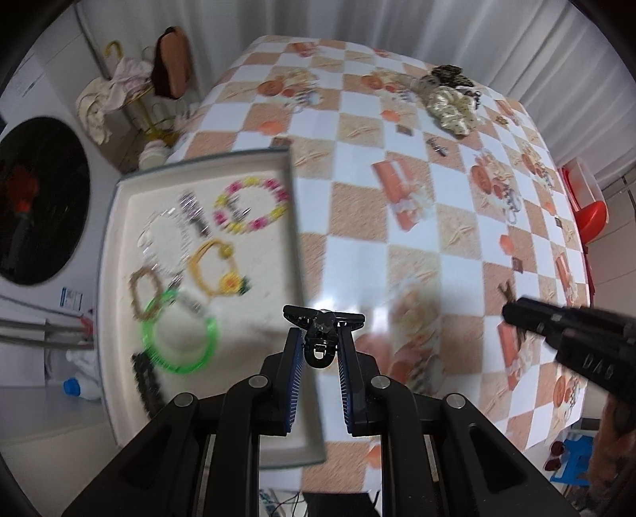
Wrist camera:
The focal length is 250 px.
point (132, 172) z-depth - 851 millimetres
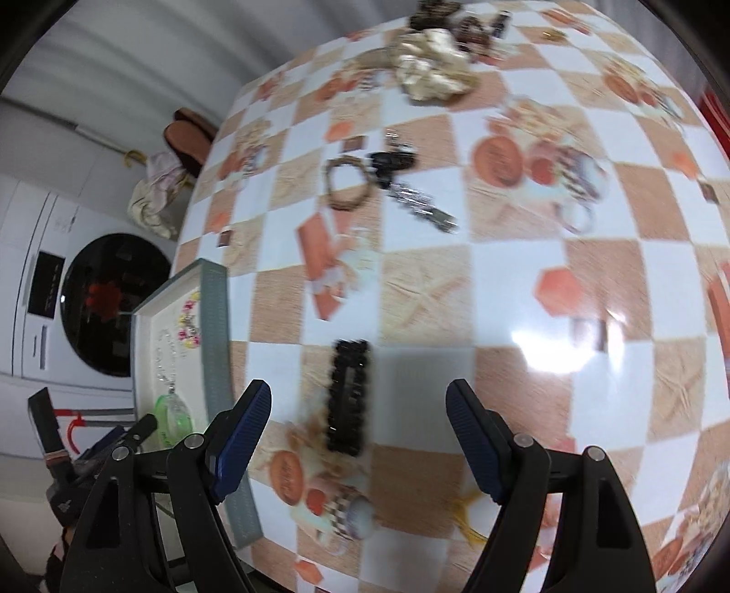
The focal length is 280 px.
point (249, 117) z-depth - 356 millimetres
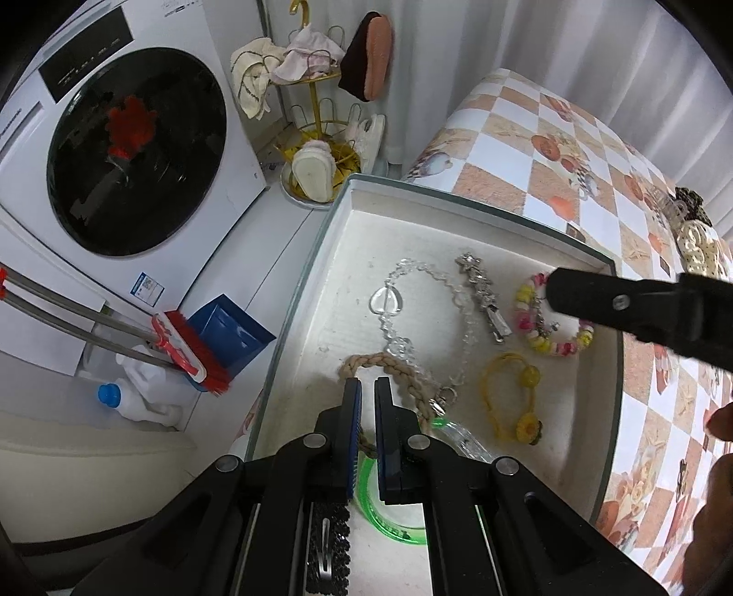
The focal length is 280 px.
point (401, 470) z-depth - 69 millimetres
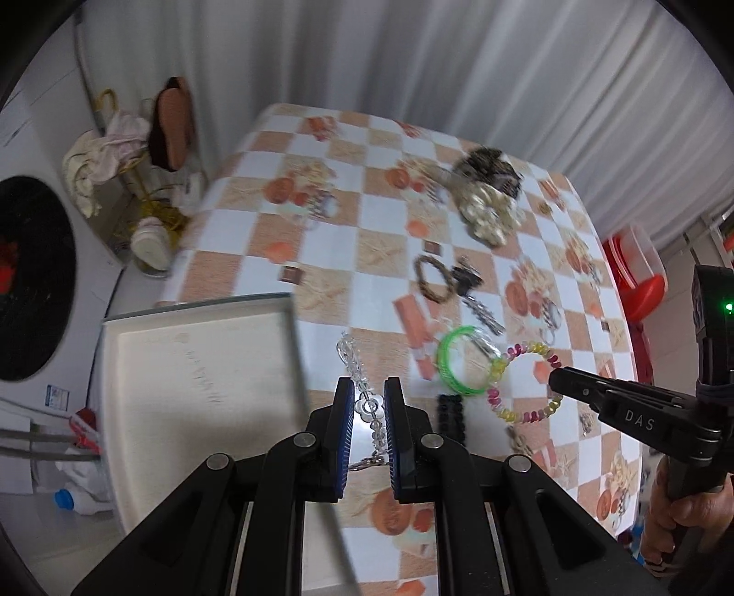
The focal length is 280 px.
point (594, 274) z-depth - 422 millimetres
